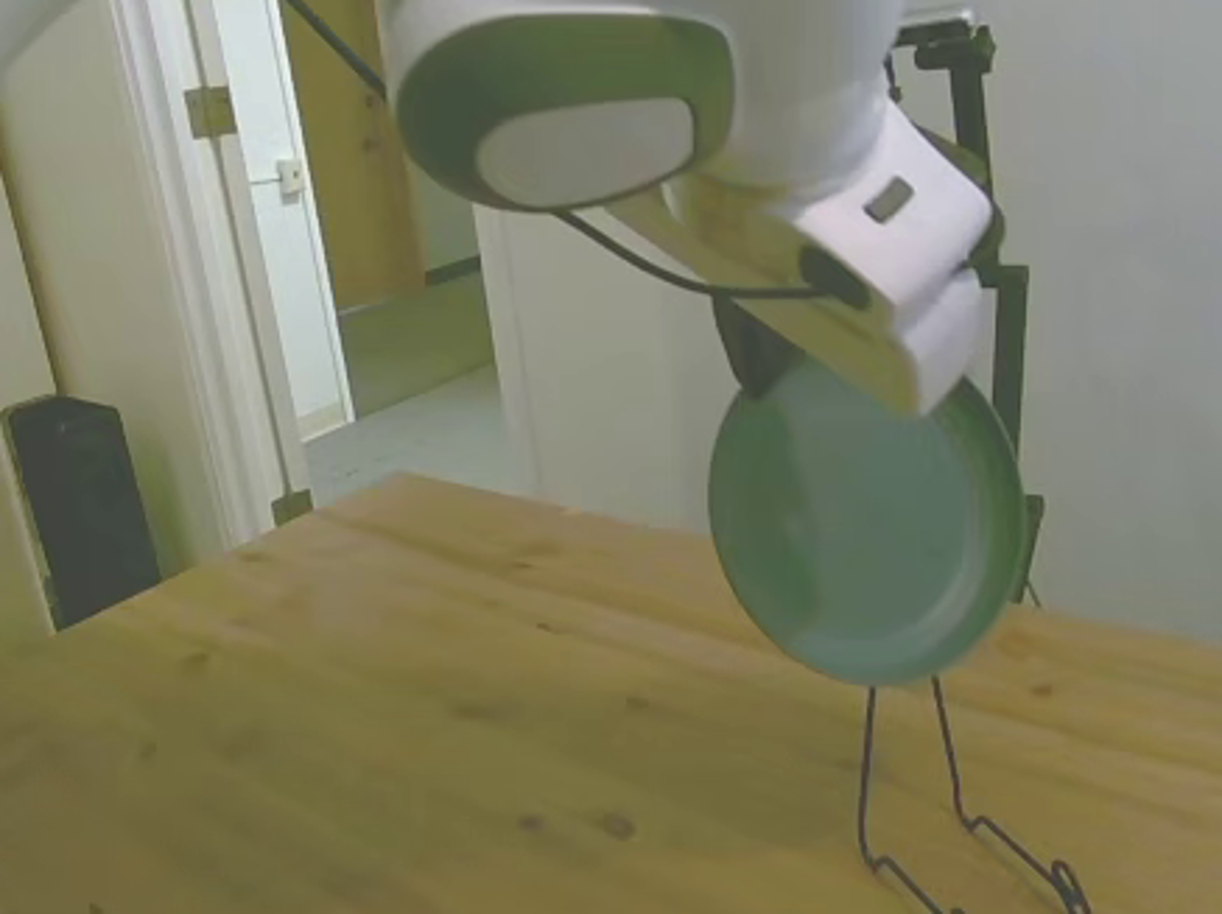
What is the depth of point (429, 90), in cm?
34.1
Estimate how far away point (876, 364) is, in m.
0.465
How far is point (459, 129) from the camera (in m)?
0.344
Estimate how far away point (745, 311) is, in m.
0.537
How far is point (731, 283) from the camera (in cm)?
51.2
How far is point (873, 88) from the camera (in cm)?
39.1
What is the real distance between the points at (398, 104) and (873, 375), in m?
0.238
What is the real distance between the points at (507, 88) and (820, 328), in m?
0.208
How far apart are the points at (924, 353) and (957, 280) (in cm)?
3.1
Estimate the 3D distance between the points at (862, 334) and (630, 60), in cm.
18.3
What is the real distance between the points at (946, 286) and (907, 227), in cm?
3.5
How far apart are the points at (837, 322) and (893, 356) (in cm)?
3.0
